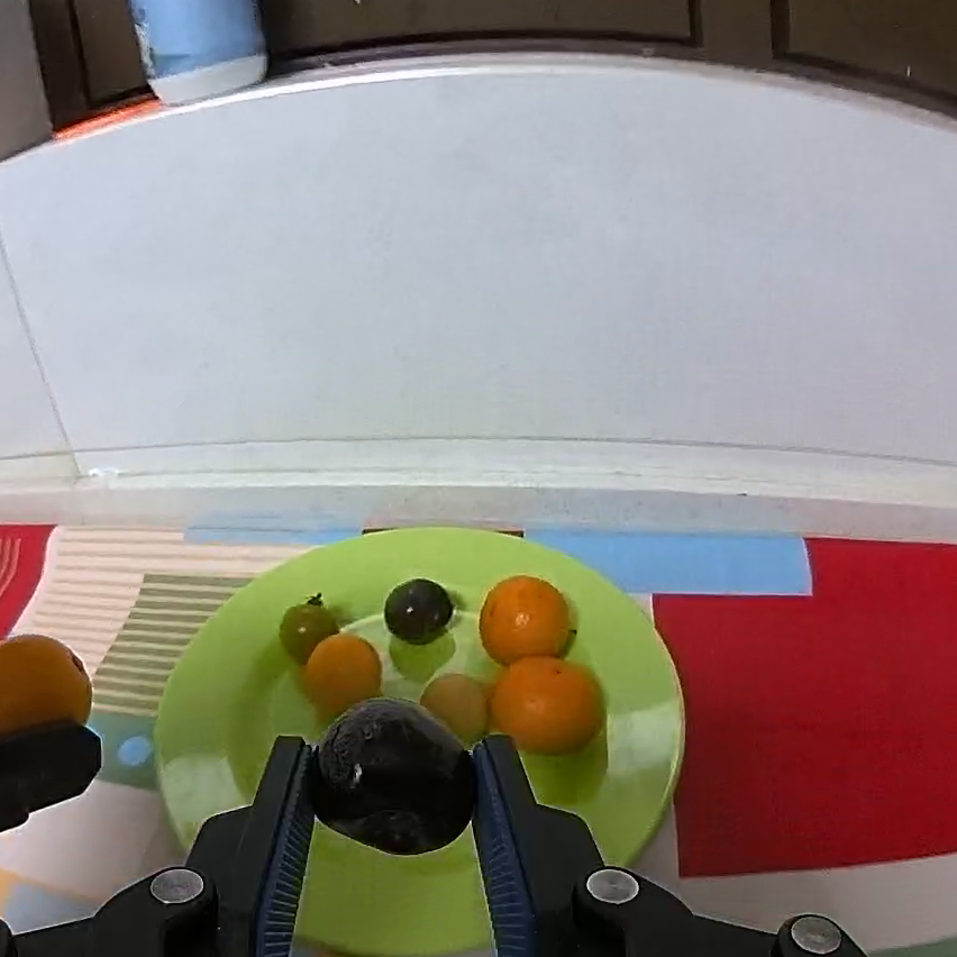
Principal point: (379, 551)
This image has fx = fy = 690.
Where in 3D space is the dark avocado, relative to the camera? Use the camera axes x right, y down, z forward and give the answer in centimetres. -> (0.1, 3.2, 10.3)
